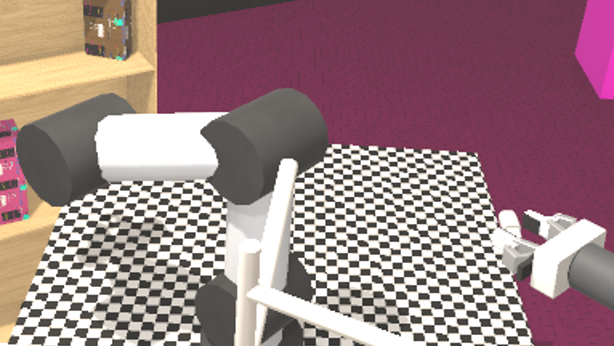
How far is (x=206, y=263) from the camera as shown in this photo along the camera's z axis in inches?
50.85

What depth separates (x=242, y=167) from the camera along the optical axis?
0.937 meters

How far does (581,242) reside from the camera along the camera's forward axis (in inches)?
32.92

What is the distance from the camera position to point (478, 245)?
1366mm

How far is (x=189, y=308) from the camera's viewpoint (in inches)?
47.83

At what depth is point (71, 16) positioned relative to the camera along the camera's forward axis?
1886 millimetres

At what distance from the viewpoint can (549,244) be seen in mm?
834

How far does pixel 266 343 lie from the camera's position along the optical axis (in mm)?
1100
